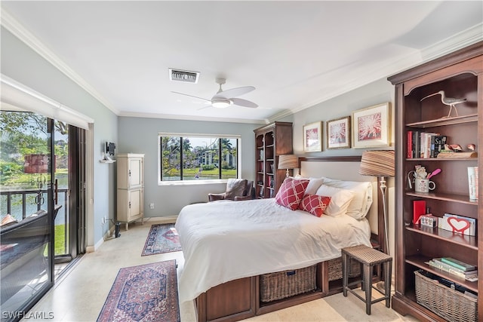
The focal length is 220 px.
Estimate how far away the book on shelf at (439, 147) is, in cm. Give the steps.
Endpoints: (436, 135), (436, 157)
Real size ≈ 20.6 cm
Size in the image = 157 − 135 = 22 px
Distance from the camera = focal length × real size ÷ size in the image = 220 × 20.6 ÷ 22 = 206.0 cm
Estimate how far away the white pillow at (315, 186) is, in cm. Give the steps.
Endpoints: (304, 194), (323, 178)
Real size ≈ 35.5 cm
Size in the image = √((323 − 304)² + (194 − 178)²) = 25 px
Distance from the camera = focal length × real size ÷ size in the image = 220 × 35.5 ÷ 25 = 312.4 cm
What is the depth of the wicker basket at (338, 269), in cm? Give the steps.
Endpoints: (328, 271), (360, 265)
Real size ≈ 36.9 cm
Size in the image = √((360 − 328)² + (271 − 265)²) = 33 px
Distance from the camera = focal length × real size ÷ size in the image = 220 × 36.9 ÷ 33 = 246.0 cm
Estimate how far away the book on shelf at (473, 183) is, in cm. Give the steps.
Endpoints: (472, 166), (473, 200)
Real size ≈ 26.2 cm
Size in the image = √((473 − 472)² + (200 − 166)²) = 34 px
Distance from the camera = focal length × real size ÷ size in the image = 220 × 26.2 ÷ 34 = 169.5 cm
